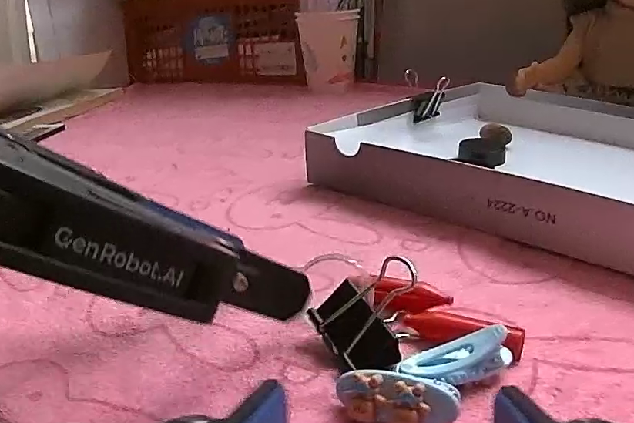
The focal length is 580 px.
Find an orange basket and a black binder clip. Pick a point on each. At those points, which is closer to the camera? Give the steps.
Orange basket: at (213, 35), depth ≈ 76.2 cm
Black binder clip: at (353, 321), depth ≈ 19.3 cm
Depths: 19.3 < 76.2
Closer to the camera: black binder clip
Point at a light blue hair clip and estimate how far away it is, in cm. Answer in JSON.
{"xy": [457, 356], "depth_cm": 18.6}
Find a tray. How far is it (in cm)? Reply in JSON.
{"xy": [555, 227], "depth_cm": 26.8}
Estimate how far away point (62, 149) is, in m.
0.493
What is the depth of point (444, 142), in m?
0.441
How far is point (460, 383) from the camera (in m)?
0.184
